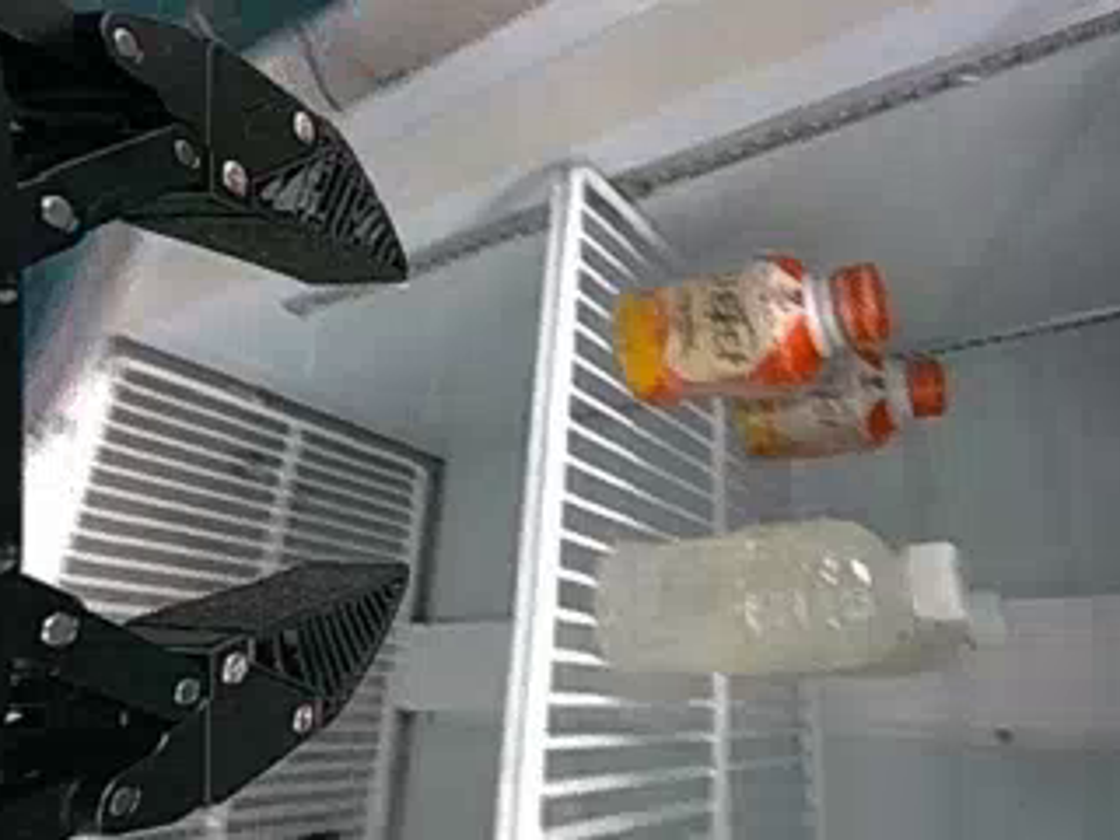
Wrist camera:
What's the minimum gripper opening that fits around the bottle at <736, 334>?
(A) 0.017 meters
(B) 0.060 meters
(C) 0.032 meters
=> (B)
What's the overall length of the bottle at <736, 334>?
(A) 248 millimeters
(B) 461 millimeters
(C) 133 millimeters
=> (C)
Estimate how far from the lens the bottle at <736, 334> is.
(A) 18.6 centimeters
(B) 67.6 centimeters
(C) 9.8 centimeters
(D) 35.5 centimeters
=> (D)
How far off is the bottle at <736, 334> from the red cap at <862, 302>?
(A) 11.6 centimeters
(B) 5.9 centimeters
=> (B)
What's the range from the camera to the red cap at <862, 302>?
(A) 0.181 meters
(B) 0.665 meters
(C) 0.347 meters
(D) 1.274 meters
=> (C)
